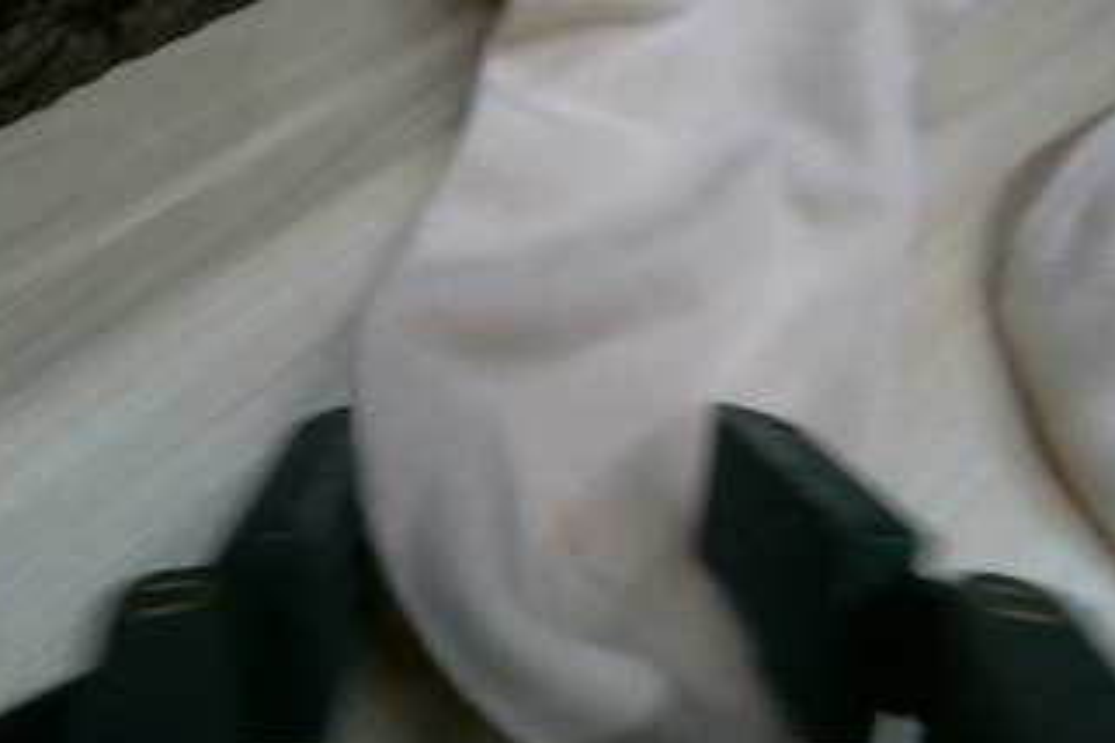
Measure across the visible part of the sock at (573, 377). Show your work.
Actual size ≈ 8.0 cm
Edges: (363, 350), (883, 417)
Apparent size = √((883 − 363)² + (417 − 350)²) = 524 px
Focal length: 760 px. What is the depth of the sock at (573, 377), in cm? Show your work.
Distance = focal length × actual size ÷ apparent size = 760 × 8.0 ÷ 524 = 11.6 cm
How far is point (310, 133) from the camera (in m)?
0.14
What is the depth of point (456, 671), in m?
0.09
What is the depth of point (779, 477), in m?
0.08
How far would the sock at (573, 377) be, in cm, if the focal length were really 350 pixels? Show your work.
Distance = focal length × actual size ÷ apparent size = 350 × 8.0 ÷ 524 = 5.3 cm
